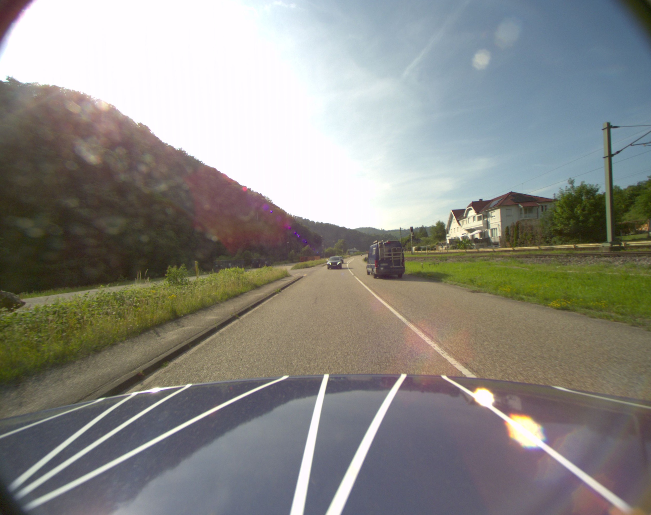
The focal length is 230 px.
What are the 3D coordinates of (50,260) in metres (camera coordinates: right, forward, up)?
(-72.13, 59.67, -0.01)

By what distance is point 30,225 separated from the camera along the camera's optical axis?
52.8 metres

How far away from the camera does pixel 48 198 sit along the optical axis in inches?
2354

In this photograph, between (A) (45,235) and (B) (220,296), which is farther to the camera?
(A) (45,235)

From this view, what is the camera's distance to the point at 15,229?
170ft

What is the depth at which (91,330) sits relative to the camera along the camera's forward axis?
13.7ft

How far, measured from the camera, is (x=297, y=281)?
16386mm

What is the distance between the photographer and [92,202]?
75944 millimetres

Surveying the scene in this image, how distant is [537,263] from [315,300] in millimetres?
13630

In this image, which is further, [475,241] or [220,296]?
[475,241]

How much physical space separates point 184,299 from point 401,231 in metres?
62.1

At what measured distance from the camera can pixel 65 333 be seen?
404 cm

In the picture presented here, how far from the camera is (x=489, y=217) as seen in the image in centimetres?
5056

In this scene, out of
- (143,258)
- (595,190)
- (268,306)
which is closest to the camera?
(268,306)

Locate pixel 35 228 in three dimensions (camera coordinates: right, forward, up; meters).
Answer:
(-73.84, 57.84, 7.94)

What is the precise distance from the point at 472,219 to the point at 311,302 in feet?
197

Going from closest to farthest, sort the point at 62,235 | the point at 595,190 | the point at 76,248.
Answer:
1. the point at 595,190
2. the point at 62,235
3. the point at 76,248

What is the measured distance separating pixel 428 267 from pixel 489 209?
4083 centimetres

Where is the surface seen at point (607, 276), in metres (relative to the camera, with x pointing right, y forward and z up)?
(10.73, 8.72, -0.63)

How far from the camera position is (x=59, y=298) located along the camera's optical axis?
64.3ft

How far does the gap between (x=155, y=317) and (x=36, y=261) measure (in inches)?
3305

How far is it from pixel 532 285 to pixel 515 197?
52.9 m

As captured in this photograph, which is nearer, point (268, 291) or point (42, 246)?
point (268, 291)
